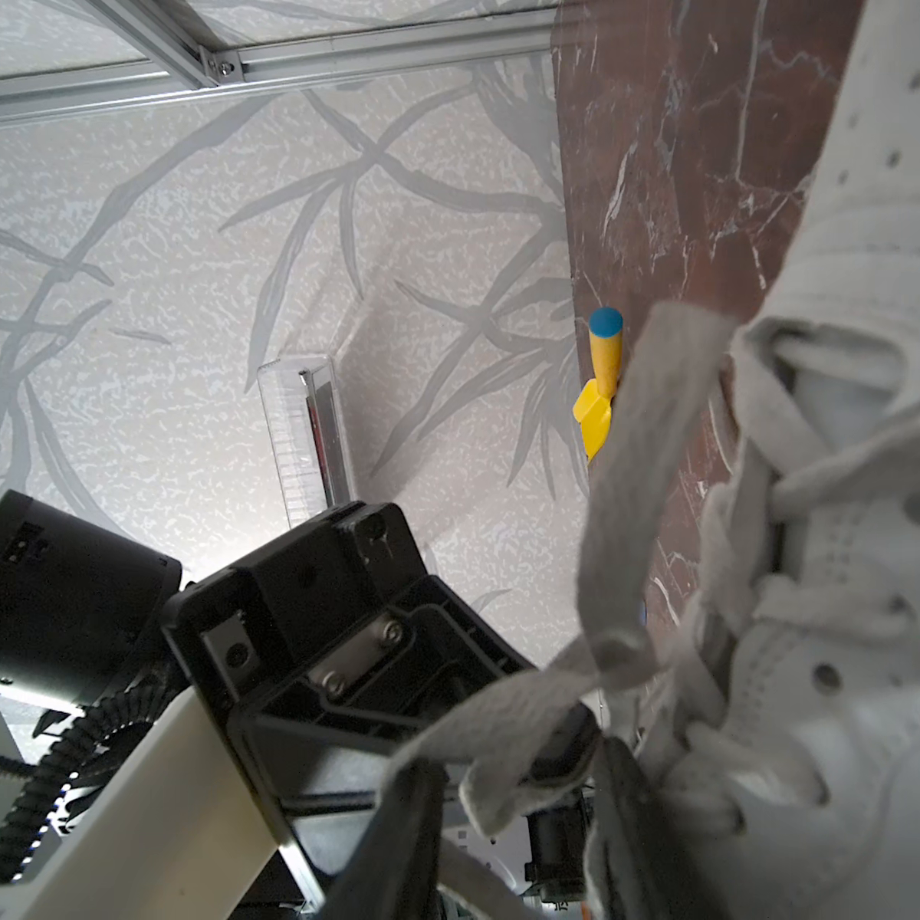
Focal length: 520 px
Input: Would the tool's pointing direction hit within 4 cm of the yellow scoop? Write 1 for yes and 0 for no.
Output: 0
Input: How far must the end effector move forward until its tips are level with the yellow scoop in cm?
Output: about 32.5 cm
